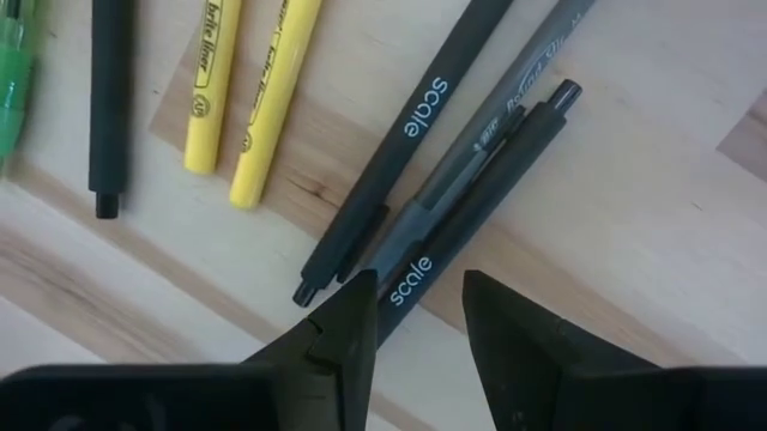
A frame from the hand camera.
### If the robot grabbed the black pen @ (542, 126) when it meant to grab the green pen @ (12, 115), did it err to the right or left? Answer in JSON.
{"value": "right"}

### Starting above the green pen @ (12, 115), does the gripper need to move left in the image to reach the grey pen @ (496, 117)? Answer in JSON.
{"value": "no"}

### Where would the black pen @ (542, 126) land, top or bottom, once the image is given a quarter-turn counterclockwise? Answer in JSON.
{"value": "top"}

